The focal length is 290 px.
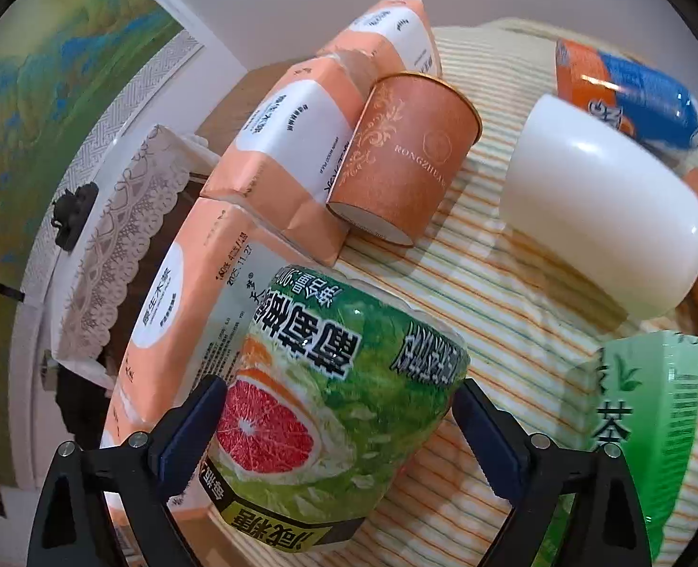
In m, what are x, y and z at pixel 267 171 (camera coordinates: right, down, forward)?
(-0.035, -0.049, 0.116)

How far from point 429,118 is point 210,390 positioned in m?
0.15

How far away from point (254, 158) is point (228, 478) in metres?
0.12

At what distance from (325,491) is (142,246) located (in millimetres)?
802

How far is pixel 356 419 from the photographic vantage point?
0.07 m

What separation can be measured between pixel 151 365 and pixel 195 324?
29mm

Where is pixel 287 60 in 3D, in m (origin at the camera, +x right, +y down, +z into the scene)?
(-0.288, -1.096, 1.096)

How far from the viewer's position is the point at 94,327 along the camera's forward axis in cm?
57.4

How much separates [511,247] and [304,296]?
0.397 feet

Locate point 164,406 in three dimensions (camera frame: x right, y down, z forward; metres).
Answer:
(-0.082, 0.054, 0.102)

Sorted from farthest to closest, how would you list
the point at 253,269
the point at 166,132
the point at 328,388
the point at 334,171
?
the point at 166,132
the point at 334,171
the point at 253,269
the point at 328,388

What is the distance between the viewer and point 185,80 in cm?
102.0

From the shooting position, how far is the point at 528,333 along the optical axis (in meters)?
0.12

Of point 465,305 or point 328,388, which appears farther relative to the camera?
point 465,305

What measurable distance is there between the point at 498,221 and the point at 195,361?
17.1 centimetres

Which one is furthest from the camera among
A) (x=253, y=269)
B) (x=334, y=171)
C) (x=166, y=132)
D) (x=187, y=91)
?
(x=187, y=91)

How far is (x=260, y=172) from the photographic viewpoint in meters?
0.11

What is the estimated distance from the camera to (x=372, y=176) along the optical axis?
0.410 ft

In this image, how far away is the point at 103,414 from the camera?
2.435 feet

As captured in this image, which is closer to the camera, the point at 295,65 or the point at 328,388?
the point at 328,388

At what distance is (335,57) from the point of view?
12.7 centimetres

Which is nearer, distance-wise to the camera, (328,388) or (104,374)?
(328,388)

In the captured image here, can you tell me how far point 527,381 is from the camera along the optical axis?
0.12 meters
